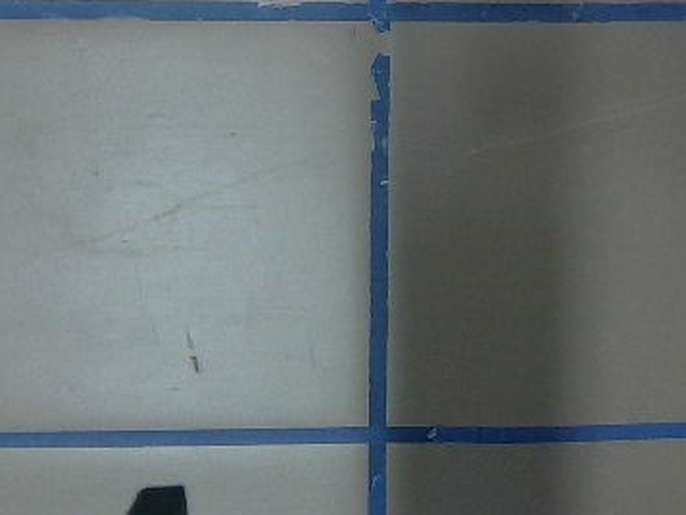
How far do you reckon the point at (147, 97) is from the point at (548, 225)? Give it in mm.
226mm.
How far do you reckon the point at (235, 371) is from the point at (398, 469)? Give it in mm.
110mm.
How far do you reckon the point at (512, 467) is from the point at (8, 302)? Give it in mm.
297mm.
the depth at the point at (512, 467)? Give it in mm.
523mm.
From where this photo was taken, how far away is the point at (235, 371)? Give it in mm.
508mm.
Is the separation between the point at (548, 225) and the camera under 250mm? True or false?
False.
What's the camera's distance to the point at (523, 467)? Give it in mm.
523mm.
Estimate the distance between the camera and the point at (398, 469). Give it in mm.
524mm.
